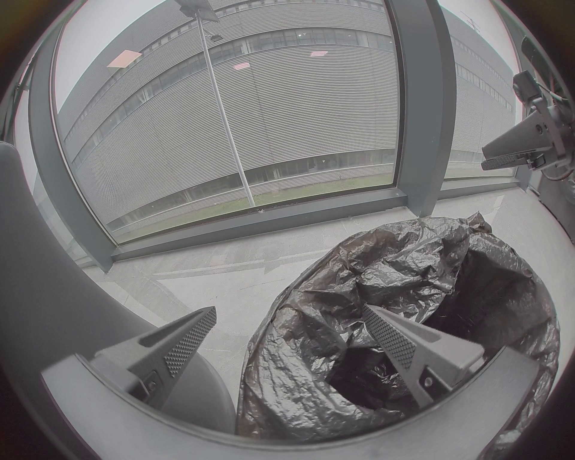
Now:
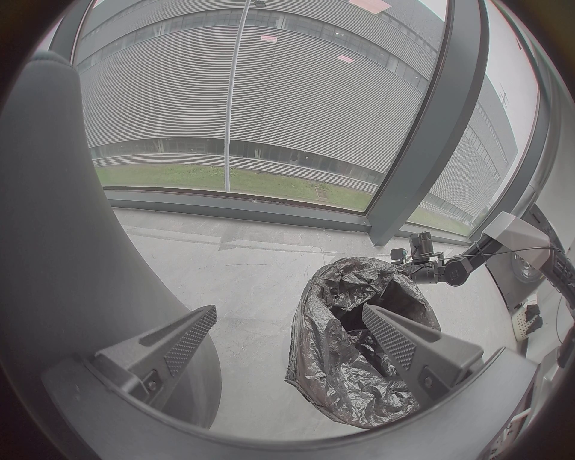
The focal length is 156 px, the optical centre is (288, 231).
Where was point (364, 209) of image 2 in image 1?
[391, 180]
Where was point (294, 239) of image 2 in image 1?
[315, 240]
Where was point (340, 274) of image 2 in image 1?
[351, 268]
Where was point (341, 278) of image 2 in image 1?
[355, 276]
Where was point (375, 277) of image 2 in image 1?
[432, 251]
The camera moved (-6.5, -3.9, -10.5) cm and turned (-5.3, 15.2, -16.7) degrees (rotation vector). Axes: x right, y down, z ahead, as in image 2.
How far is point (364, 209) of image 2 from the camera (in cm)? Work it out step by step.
In image 1: (391, 180)
Lens distortion: too large to triangulate
Estimated depth ~ 67.7 cm
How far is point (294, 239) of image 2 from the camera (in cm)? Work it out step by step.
In image 1: (315, 240)
Lens distortion: small
Corrected for the turn = (315, 240) rotated by (5.3, -15.2, 16.7) degrees = (272, 227)
Shift in x = 272 - 294 = -22 px
Pixels from centre = 272 - 288 = -16 px
Depth = (focal length * move right - pixels from centre * move ahead) / shift = (156 * (-6.5) - (-16) * (-10.5)) / (-22) = (-1014 - 168) / (-22) = -1182 / (-22) = 53.7 cm
